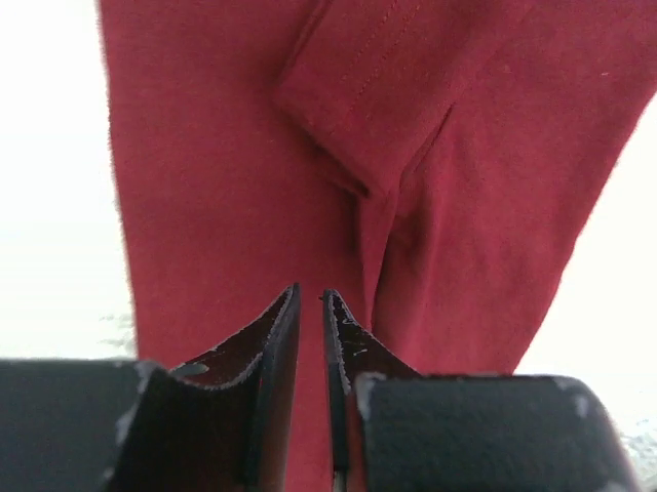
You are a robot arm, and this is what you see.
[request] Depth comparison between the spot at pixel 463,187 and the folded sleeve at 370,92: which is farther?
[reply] The spot at pixel 463,187 lies farther out.
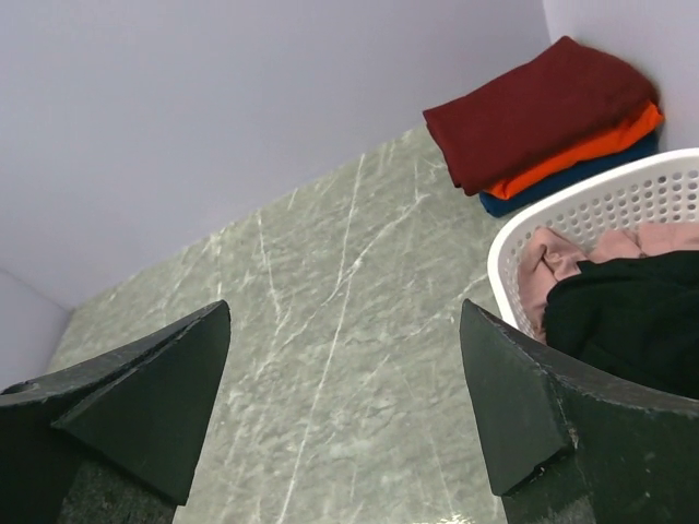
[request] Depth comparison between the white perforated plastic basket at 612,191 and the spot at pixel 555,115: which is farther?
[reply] The spot at pixel 555,115 lies farther out.
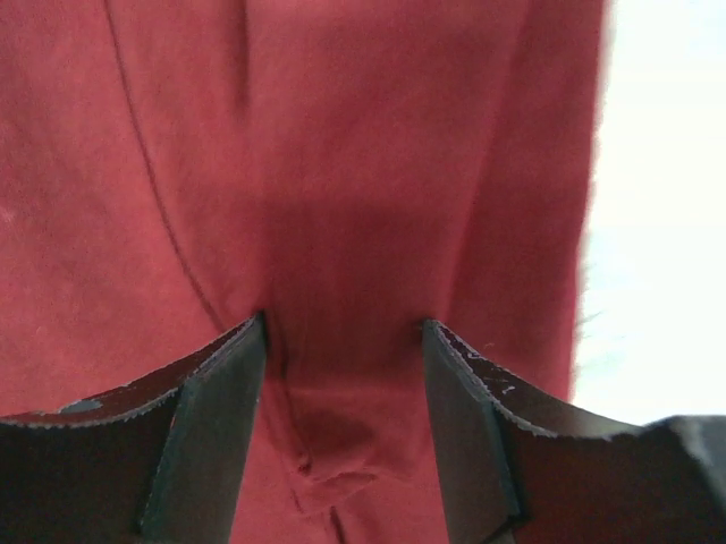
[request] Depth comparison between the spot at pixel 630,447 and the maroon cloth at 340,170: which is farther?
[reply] The maroon cloth at 340,170 lies farther out.
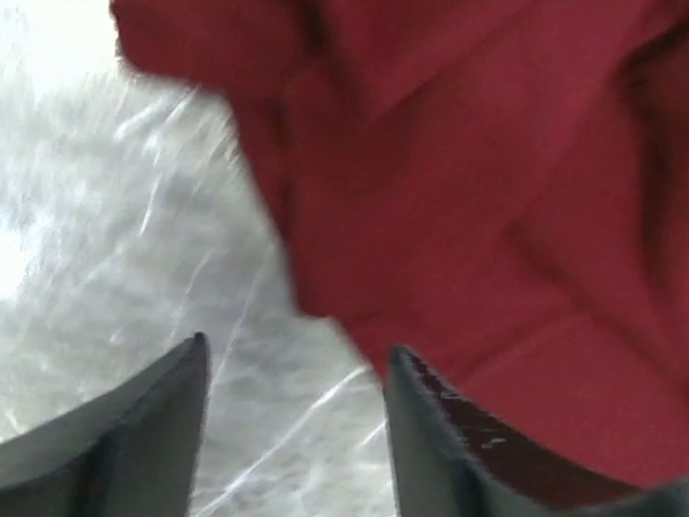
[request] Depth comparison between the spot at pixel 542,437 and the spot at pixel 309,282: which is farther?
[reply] The spot at pixel 542,437 lies farther out.
